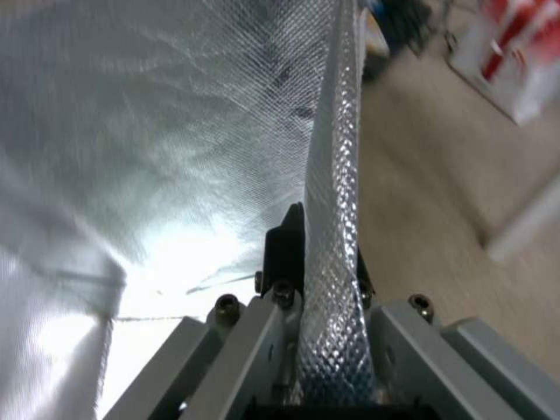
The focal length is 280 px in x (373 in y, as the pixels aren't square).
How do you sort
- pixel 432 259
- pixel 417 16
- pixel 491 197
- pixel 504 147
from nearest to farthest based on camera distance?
pixel 432 259, pixel 491 197, pixel 504 147, pixel 417 16

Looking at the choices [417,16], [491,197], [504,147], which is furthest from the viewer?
[417,16]

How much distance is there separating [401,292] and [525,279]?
289 mm

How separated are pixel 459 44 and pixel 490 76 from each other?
153 millimetres

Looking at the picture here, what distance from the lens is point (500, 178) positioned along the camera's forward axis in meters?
0.729

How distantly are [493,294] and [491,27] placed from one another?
0.743 m

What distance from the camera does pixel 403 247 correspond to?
53.1 cm

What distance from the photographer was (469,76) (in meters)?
0.990

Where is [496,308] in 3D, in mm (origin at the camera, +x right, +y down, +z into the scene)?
(382, 129, 498)

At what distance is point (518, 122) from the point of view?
920 millimetres

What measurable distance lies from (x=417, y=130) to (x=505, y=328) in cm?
42.4

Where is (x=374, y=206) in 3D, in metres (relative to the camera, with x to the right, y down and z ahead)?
(0.188, -0.007, 0.573)

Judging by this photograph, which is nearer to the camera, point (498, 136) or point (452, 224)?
point (452, 224)

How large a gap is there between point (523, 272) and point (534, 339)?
12.4 cm

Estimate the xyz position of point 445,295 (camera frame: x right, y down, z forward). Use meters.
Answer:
(0.287, 0.110, 0.491)

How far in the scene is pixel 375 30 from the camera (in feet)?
2.626

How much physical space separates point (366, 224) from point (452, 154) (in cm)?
37.2

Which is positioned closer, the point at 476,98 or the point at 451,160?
the point at 451,160

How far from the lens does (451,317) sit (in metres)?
0.466

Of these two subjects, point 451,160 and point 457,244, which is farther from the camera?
point 451,160

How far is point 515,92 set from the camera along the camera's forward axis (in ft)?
2.935

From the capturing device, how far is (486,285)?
524mm

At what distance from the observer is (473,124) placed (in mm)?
847
